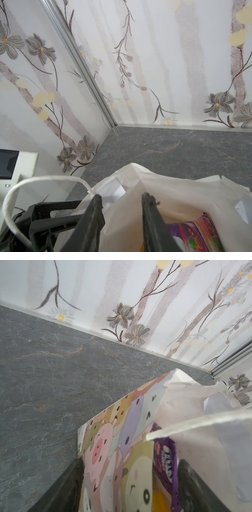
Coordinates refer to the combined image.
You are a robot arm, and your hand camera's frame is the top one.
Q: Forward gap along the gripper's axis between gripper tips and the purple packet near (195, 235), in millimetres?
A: The purple packet near (195, 235) is 47 millimetres ahead.
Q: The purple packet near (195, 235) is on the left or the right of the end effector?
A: From what I can see, right.
